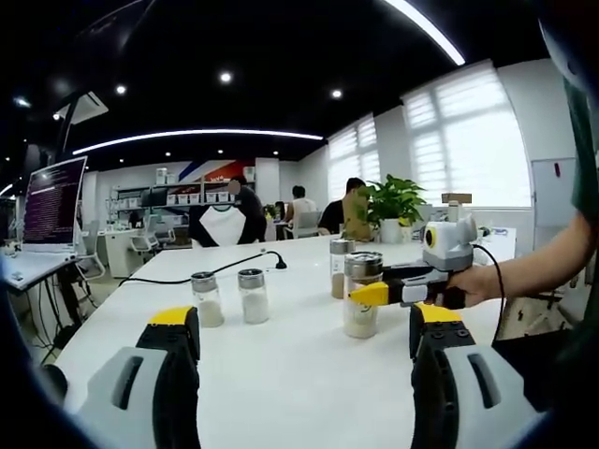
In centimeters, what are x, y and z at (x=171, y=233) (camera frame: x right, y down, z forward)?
(-281.7, 24.7, 341.8)

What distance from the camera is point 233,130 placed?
3.24m

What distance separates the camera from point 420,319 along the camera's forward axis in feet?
0.27

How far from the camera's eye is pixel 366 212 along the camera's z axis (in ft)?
3.26

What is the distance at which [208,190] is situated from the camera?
461.6 cm

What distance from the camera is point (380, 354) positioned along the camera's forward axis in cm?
19.6

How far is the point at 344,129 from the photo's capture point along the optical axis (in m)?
3.79

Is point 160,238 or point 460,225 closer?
point 460,225

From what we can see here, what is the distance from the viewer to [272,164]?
5.36 meters

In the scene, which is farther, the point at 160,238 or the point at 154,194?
the point at 160,238

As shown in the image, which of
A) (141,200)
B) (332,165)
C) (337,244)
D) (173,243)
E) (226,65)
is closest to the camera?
(337,244)

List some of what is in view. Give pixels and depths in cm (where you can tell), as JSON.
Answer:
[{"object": "seasoning bottle", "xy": [360, 321], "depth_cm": 23.2}, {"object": "black cable", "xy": [176, 282]}, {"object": "green plant", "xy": [393, 200], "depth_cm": 87.8}, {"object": "white worktop", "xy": [299, 375], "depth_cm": 17.3}]

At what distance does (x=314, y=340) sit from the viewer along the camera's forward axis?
24.3cm

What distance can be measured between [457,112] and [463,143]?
16.25 inches

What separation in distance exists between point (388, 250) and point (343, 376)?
71.7 centimetres

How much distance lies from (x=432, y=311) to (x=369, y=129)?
12.055 feet

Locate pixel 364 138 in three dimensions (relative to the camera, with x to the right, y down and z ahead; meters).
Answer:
(1.078, -1.532, 3.309)

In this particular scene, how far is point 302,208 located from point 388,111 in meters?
2.11
